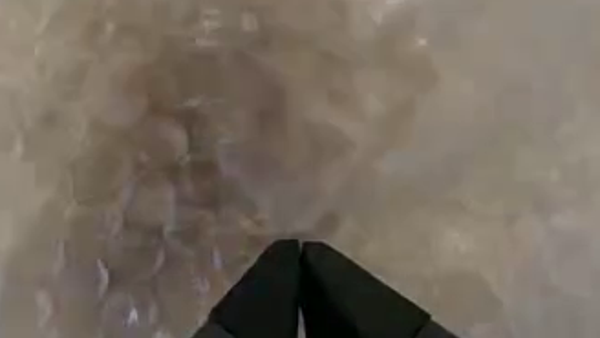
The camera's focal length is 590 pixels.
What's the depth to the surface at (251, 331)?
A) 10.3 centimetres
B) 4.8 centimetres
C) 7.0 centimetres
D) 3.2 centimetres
C
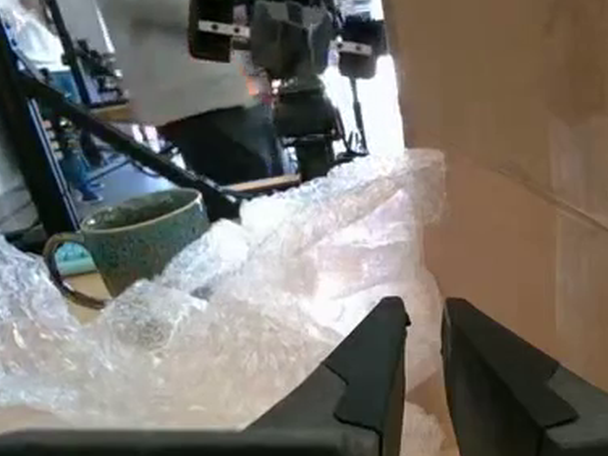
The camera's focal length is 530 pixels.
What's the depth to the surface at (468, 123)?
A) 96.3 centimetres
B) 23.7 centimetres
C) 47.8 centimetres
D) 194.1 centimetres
B
